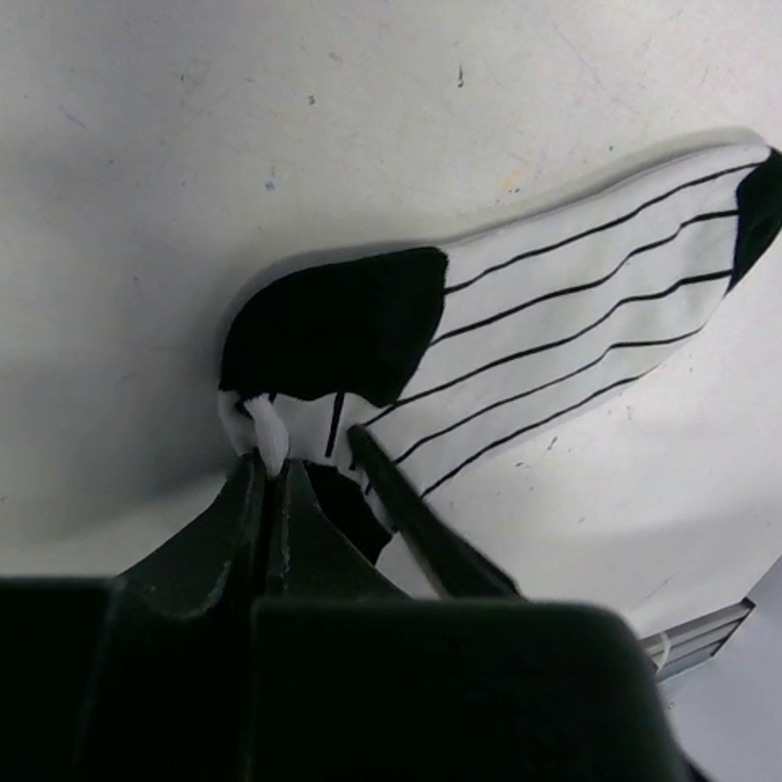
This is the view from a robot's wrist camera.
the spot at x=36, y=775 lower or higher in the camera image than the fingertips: lower
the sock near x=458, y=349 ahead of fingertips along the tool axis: 4.0 centimeters
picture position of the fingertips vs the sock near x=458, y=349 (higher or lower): lower
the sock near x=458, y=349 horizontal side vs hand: right
